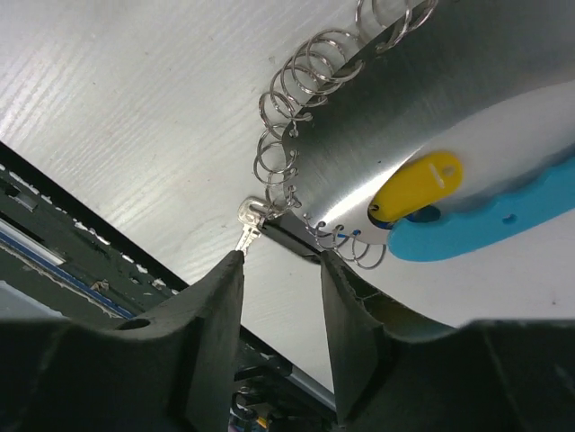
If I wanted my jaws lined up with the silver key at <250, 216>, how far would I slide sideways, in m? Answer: Left: 0.020m
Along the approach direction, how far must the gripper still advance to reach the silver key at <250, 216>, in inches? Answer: 1.9in
